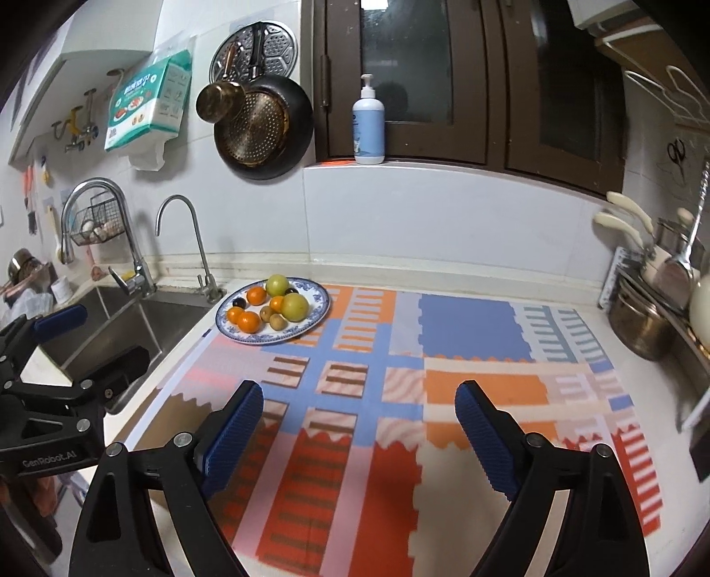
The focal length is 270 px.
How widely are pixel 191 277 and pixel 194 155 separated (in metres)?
0.331

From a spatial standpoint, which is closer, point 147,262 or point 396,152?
point 396,152

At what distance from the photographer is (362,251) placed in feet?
1.842

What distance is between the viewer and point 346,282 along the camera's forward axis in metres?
0.587

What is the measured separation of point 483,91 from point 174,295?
2.854 feet

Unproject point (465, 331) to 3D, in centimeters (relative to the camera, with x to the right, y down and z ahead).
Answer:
(17.9, 4.4, 43.8)

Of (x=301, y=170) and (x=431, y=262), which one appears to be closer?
(x=301, y=170)

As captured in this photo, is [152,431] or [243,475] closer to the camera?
[243,475]

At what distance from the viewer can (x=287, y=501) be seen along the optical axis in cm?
21.1

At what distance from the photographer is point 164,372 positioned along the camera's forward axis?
352 millimetres

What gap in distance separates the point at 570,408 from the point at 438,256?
0.381 meters

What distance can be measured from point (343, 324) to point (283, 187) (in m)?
0.305

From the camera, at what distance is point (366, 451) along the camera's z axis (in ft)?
0.868

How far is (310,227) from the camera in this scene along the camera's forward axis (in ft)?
1.804

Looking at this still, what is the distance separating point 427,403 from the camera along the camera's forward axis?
0.319 m

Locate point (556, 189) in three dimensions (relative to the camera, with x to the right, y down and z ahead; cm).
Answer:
(40.3, -23.8, 41.5)

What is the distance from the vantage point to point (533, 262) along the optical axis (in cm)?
49.9

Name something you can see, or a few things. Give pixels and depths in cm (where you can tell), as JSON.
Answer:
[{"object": "pots", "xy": [639, 324]}, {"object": "mat", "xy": [355, 511], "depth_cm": 20.5}]
